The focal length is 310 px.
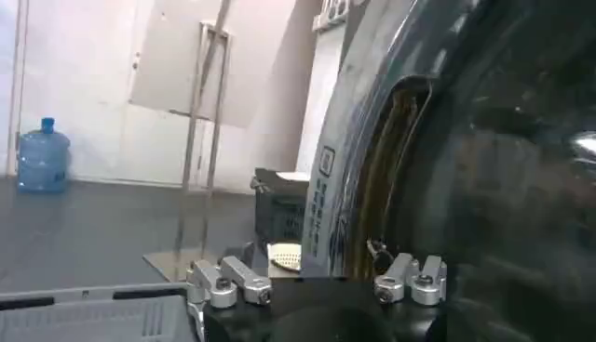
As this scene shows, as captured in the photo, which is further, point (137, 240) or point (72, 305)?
point (137, 240)

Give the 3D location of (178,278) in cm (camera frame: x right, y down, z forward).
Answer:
(-48.2, 39.5, 119.8)

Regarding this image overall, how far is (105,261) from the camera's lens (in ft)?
4.119

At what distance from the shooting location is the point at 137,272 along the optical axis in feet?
3.969

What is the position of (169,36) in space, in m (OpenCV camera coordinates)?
(-0.502, -0.532, 1.159)

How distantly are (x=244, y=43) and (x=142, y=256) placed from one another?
40.37 inches

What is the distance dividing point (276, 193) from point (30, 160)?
1697 mm

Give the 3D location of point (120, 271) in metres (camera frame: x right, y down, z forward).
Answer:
(-0.706, 0.369, 1.191)

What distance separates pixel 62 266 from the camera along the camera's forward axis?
1.162 meters

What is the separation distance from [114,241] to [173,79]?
83.0 cm

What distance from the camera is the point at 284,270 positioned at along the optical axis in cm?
92.3

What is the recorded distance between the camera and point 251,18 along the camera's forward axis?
50.52 inches

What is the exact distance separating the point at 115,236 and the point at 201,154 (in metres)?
1.065

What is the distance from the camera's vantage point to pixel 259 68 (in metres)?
1.349

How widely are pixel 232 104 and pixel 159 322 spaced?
2.992 feet

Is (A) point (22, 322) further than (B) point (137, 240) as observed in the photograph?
No

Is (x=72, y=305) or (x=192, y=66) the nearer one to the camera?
(x=72, y=305)

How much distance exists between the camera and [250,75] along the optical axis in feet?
4.408

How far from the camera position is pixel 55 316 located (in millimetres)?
613

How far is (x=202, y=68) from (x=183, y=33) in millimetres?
139

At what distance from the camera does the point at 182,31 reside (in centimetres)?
117.7
